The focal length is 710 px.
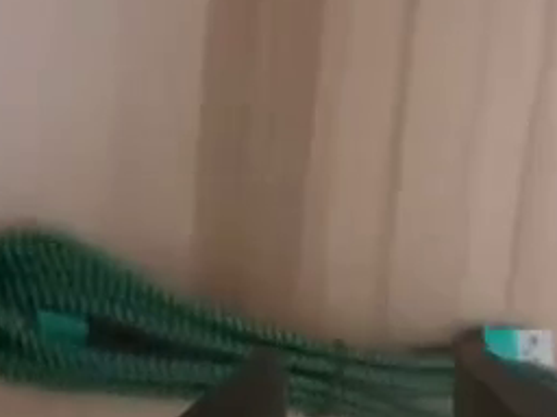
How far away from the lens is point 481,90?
18.6 cm

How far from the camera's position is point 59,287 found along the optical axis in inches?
5.90

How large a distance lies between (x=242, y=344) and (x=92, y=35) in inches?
3.00

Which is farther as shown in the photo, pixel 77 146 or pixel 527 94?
pixel 527 94

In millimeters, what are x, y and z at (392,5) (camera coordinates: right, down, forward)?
(29, -50, 178)

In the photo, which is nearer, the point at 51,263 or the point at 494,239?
the point at 51,263

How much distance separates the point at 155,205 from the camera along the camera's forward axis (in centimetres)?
16.3

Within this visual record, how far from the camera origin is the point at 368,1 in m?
0.177

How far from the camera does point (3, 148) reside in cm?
15.5

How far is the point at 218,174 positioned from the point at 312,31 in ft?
0.136

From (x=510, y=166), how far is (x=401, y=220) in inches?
1.38

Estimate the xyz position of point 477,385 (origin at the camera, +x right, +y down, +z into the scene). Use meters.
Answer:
(0.027, 0.024, 0.092)

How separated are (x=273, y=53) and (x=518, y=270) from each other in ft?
0.289

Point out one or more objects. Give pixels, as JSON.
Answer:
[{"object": "green braided USB cable", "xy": [209, 344]}]

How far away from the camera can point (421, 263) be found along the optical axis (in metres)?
0.182

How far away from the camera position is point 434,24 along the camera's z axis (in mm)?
181

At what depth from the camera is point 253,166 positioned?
6.66 inches
